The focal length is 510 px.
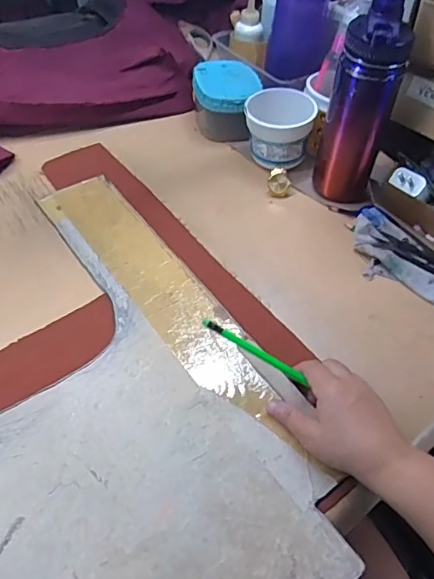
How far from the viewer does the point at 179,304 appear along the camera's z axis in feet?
1.720

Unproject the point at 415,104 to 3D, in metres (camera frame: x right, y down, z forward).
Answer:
(0.234, -0.218, 0.580)

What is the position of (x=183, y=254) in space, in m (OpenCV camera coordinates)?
(-0.037, -0.040, 0.571)

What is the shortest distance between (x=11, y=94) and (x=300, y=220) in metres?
0.416

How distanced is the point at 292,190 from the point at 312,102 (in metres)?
0.116

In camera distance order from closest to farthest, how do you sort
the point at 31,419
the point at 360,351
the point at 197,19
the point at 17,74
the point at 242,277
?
the point at 31,419 < the point at 360,351 < the point at 242,277 < the point at 17,74 < the point at 197,19

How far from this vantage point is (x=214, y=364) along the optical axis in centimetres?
48.1

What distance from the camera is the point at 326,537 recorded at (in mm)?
384

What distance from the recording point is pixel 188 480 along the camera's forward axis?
1.353ft

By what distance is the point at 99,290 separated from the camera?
0.534m

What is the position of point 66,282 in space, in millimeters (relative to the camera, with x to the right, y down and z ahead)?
(-158, -8, 541)

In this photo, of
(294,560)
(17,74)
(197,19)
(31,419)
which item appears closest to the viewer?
(294,560)

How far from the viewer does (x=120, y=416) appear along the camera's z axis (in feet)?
1.453

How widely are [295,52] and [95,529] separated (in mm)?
658

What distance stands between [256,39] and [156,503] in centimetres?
65.2

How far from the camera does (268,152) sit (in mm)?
656

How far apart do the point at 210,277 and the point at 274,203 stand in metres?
0.152

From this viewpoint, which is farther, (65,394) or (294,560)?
(65,394)

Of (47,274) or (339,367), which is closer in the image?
(339,367)

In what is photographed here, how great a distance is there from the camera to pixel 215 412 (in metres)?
0.451

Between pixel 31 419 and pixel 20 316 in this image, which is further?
pixel 20 316

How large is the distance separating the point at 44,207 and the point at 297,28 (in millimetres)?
429

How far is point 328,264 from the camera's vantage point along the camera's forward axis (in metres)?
0.570
